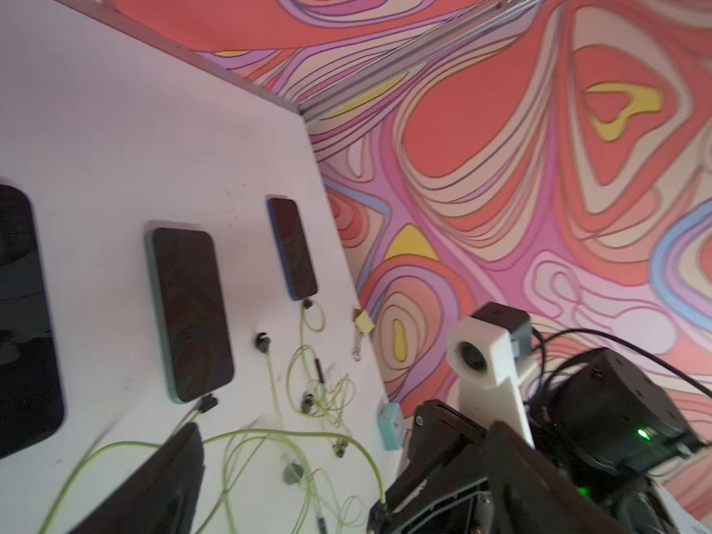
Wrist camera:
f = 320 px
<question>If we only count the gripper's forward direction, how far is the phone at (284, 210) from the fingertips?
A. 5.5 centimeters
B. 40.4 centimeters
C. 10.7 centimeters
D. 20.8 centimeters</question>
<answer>B. 40.4 centimeters</answer>
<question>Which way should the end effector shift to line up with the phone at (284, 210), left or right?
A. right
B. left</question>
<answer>B. left</answer>
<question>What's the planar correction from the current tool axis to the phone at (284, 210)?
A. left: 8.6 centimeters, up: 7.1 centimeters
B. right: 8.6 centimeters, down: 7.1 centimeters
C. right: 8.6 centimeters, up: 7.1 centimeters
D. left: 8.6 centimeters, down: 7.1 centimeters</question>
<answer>D. left: 8.6 centimeters, down: 7.1 centimeters</answer>
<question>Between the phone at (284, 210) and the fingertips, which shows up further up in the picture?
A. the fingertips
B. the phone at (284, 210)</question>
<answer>B. the phone at (284, 210)</answer>
